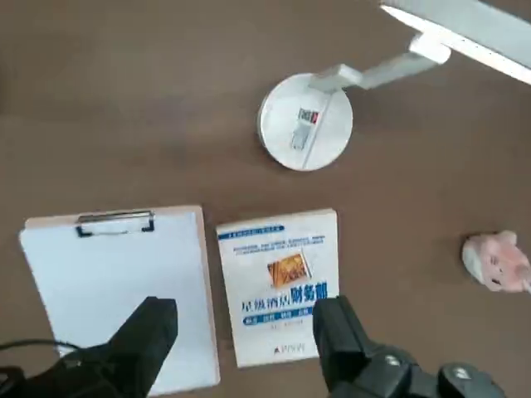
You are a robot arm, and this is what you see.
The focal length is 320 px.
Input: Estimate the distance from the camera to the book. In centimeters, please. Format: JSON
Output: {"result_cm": 47.7}
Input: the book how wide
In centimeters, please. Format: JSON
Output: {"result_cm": 17.0}
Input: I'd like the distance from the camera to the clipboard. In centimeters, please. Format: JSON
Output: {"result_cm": 44.5}
